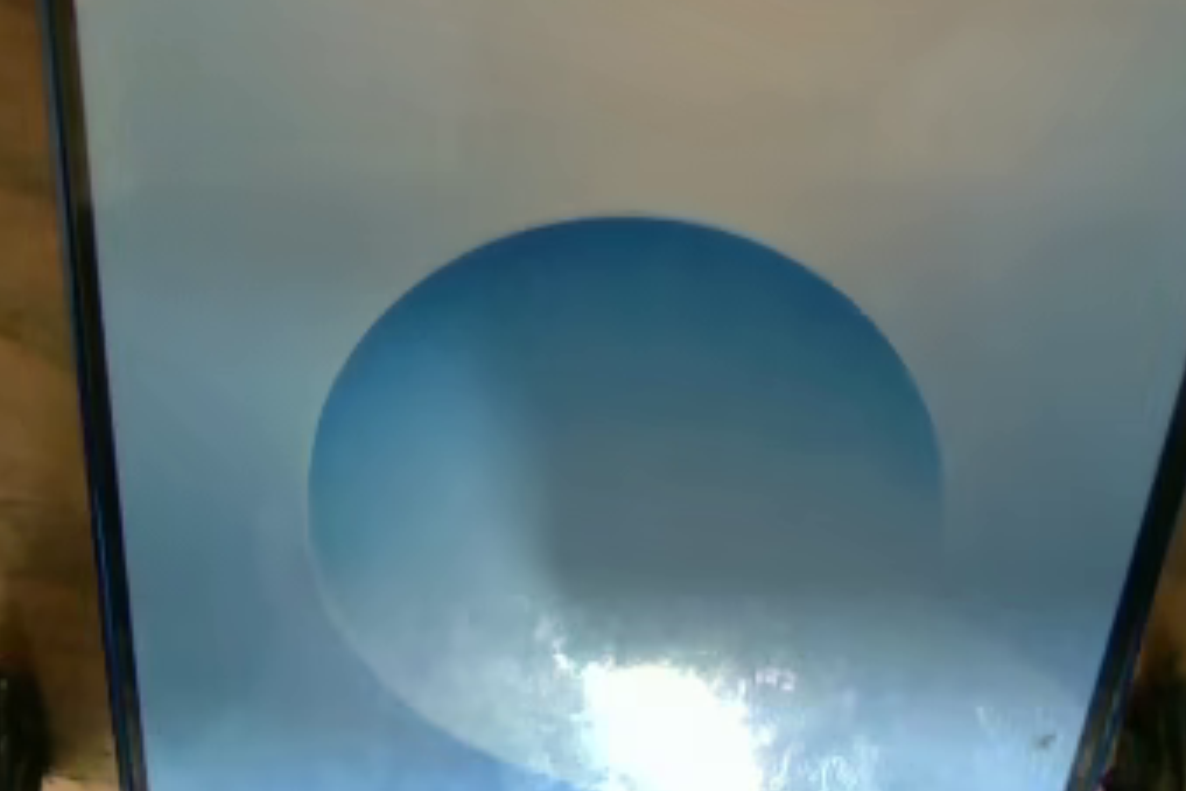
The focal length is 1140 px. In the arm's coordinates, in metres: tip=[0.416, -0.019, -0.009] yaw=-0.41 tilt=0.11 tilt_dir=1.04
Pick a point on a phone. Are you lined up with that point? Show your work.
Phone: pixel (676, 78)
Going straight down, the gripper lands at: (578, 731)
Gap right in the image ≈ 0.006 m
Gap up in the image ≈ 0.055 m
Image right, in the arm's axes = (cos(yaw), sin(yaw)) = (cos(-0.41), sin(-0.41)) = (0.917, -0.399)
Image up, in the arm's axes = (-sin(yaw), cos(yaw)) = (0.399, 0.917)
Move = gap right · image right + gap up · image up = 0.006 · (0.917, -0.399) + 0.055 · (0.399, 0.917) = (0.027, 0.048) m
Goal = tip + move = (0.416, -0.019) + (0.027, 0.048) = (0.443, 0.029) m
Distance to move = √(0.027² + 0.048²) = 0.055 m
Lined up (within 0.02 m)? 0.055 ≥ 0.02, so no
